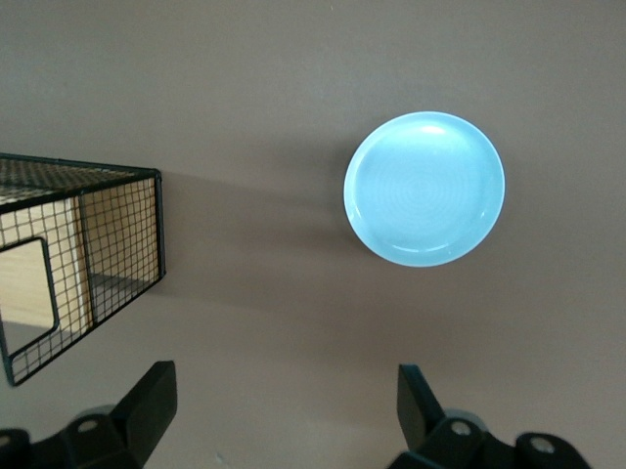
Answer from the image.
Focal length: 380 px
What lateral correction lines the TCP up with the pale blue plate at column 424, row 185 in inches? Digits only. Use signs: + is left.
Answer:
-5.7
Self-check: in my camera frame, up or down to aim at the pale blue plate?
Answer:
up
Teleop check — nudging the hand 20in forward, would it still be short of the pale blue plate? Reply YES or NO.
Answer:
NO.
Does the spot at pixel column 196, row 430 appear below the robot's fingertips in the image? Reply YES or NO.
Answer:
YES.
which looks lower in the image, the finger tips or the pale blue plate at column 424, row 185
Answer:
The finger tips.
